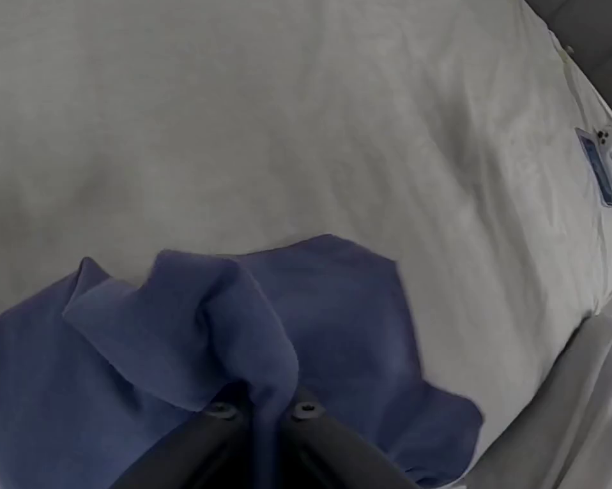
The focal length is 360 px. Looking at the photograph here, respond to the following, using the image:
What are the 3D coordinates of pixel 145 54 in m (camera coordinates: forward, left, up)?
(0.251, 0.129, 0.157)

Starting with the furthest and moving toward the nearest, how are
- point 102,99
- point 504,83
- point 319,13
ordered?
point 504,83
point 319,13
point 102,99

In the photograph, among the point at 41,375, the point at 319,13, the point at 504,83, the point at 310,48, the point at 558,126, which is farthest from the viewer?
the point at 558,126

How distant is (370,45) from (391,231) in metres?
0.22

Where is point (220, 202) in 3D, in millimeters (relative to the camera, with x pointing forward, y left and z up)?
(237, 57, 28)

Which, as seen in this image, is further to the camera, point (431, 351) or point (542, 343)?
point (542, 343)

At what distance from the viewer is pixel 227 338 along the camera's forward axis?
11.8 cm

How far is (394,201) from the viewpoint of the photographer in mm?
301

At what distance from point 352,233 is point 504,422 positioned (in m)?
0.24

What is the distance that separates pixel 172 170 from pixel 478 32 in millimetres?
555

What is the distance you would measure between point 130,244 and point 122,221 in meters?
0.02

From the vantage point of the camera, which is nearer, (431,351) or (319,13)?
(431,351)

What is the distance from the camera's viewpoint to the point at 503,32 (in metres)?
0.54

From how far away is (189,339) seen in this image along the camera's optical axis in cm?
12.1

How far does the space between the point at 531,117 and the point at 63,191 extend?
0.59 m

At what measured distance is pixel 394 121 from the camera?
0.34m

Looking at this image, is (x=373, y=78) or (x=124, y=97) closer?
(x=124, y=97)

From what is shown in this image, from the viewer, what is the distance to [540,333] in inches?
13.17

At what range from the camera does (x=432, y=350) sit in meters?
0.27

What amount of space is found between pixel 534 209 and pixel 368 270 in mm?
277

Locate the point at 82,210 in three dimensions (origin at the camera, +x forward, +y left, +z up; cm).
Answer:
(19.7, 13.9, 2.0)

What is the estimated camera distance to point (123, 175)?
21.5 cm

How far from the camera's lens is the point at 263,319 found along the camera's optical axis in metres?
0.12
